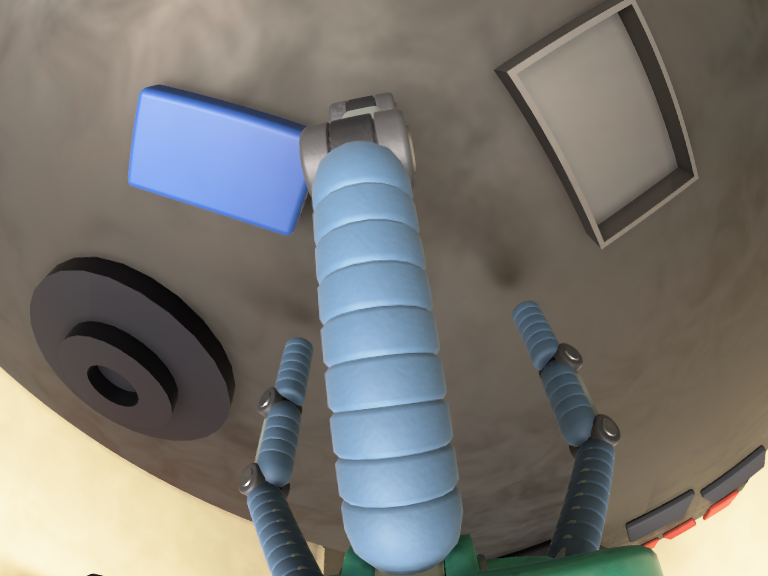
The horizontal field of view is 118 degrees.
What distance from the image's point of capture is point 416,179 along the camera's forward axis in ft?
0.565

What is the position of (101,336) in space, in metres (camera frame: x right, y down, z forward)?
(-0.179, 0.031, 0.189)

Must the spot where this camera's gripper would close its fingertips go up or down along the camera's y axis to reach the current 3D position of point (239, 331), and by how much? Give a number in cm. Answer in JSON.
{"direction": "down", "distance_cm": 3.4}

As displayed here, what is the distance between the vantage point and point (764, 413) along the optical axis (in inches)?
15.57

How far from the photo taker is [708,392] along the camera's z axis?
309 millimetres

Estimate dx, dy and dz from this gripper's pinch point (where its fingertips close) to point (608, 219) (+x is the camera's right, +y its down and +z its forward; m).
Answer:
(0.117, -0.032, 0.005)

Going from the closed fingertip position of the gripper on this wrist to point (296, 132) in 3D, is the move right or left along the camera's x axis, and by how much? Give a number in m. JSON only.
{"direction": "left", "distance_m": 0.044}

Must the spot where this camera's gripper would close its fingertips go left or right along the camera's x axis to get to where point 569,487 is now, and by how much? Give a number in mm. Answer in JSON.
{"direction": "right", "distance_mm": 56}

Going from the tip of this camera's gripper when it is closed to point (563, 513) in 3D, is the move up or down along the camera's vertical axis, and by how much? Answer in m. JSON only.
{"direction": "down", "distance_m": 0.078}

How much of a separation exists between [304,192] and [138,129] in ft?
0.277

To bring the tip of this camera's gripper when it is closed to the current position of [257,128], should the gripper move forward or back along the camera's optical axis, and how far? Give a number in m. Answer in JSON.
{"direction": "back", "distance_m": 0.038}

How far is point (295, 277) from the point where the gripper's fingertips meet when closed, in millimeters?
63

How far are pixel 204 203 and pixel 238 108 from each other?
4.6 cm

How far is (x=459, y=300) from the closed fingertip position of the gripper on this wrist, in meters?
0.055

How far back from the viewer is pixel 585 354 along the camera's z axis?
9.81 inches

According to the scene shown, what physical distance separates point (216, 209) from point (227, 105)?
1.88 inches

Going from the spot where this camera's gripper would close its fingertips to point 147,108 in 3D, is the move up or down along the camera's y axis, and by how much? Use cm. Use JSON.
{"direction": "up", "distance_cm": 7.1}

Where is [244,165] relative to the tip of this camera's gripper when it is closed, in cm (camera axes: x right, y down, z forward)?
(-6.8, -4.6, -2.9)

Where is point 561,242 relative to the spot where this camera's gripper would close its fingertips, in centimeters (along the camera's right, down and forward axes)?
(9.2, -1.9, 1.8)

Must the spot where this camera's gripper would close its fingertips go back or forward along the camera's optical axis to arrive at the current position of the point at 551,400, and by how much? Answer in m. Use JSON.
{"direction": "back", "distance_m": 0.034}
